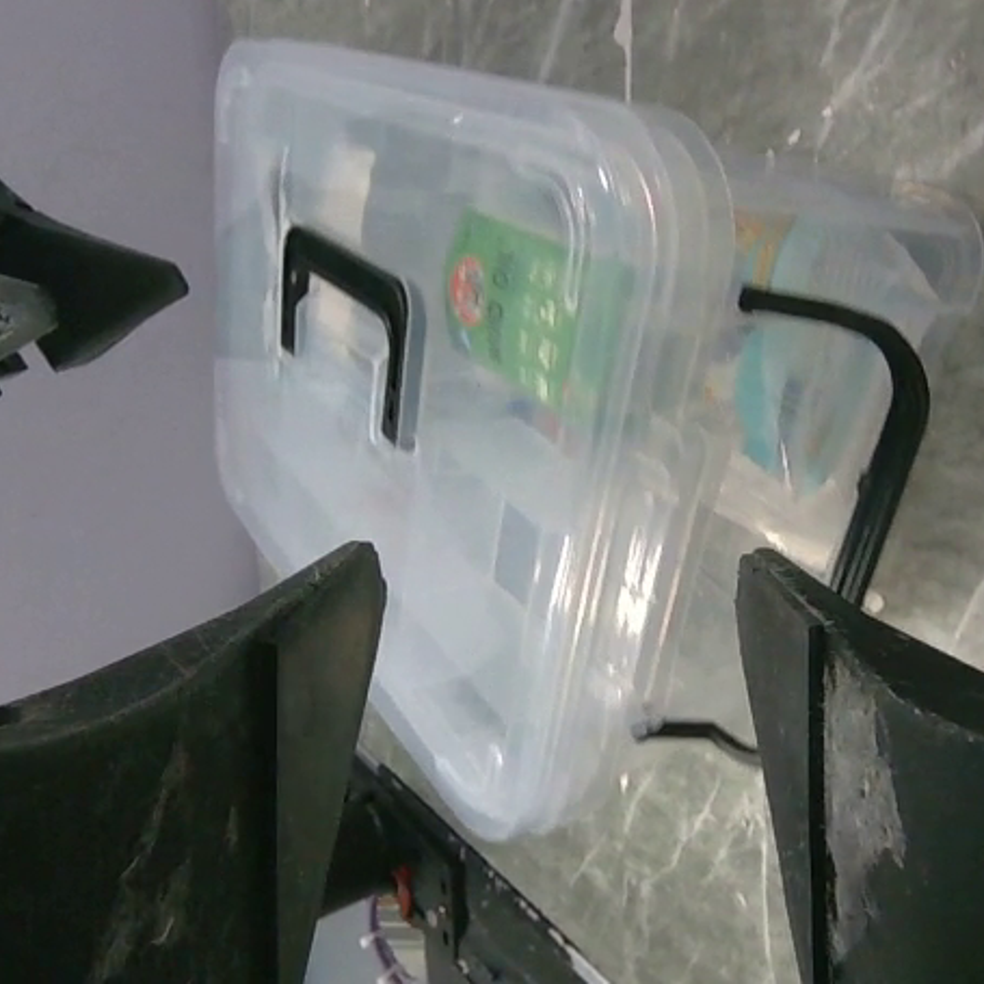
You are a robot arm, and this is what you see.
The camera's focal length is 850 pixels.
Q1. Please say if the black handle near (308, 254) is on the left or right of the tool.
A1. Left

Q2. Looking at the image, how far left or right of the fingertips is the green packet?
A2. 0.8 cm left

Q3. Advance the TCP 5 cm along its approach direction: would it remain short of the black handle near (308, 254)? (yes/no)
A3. Yes

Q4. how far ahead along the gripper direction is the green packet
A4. 4.5 cm

